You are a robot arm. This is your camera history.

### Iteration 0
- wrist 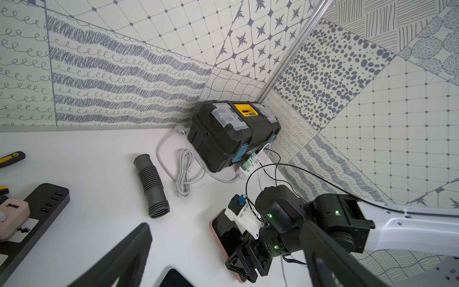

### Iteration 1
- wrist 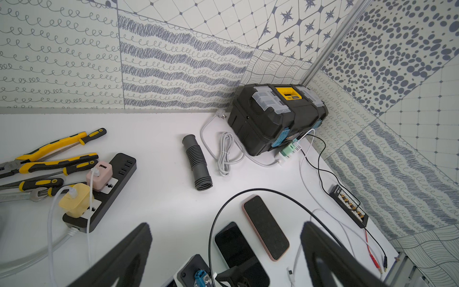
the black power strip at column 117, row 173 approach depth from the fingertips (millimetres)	235
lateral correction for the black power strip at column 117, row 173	left
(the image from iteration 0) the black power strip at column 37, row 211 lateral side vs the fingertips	left
